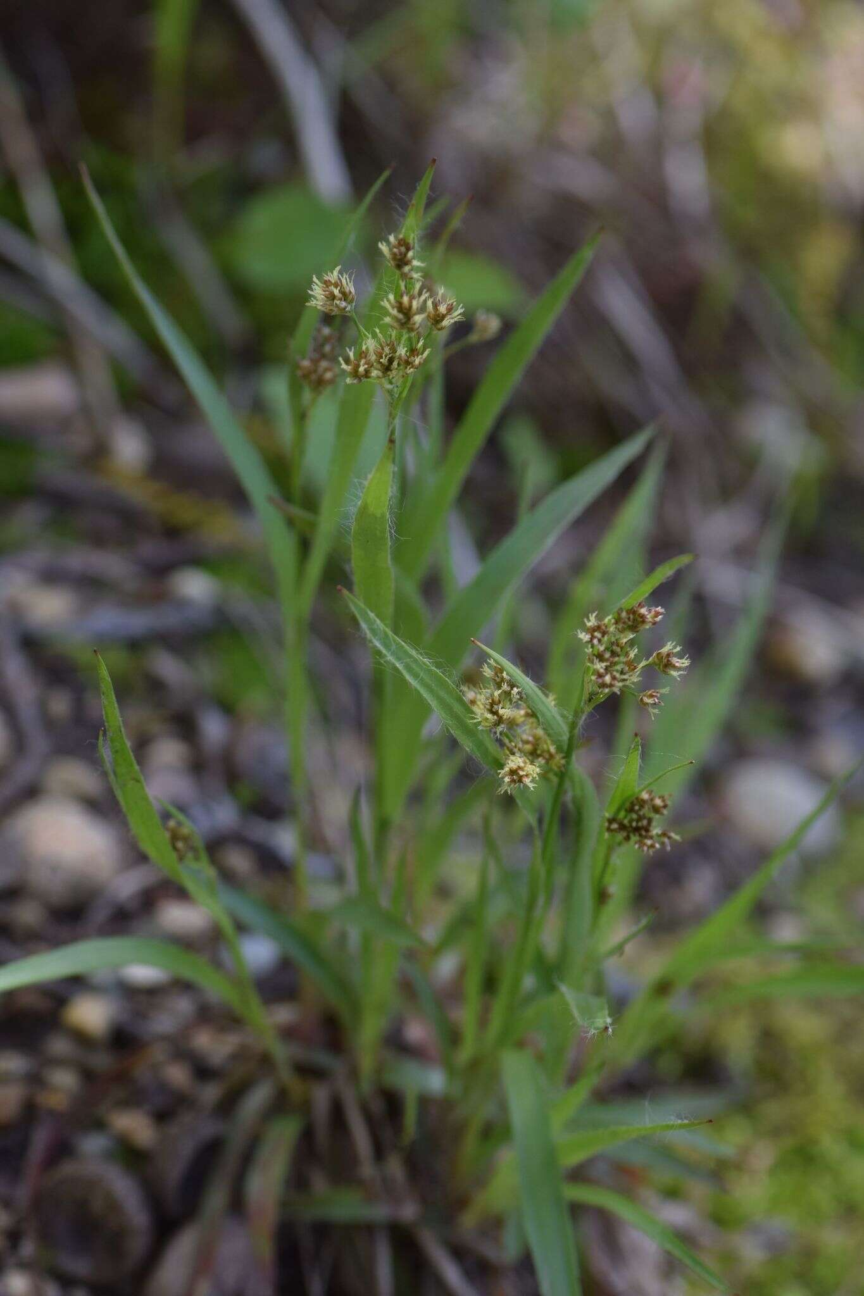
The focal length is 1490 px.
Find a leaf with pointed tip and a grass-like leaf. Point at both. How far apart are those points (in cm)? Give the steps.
Leaf with pointed tip: pixel (486, 412), depth ≈ 25.9 cm
Grass-like leaf: pixel (211, 409), depth ≈ 26.8 cm
Difference across the image ≈ 4.9 cm
Depth difference = 26.8 − 25.9 = 0.9 cm
Total distance = √(difference across the image² + depth difference²) = √(4.9² + 0.9²) = 5.0 cm
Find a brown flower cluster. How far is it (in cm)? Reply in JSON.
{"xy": [513, 730], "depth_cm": 22.5}
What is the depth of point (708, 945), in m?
0.28
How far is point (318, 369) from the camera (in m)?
0.24
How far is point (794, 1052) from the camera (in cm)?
38.3
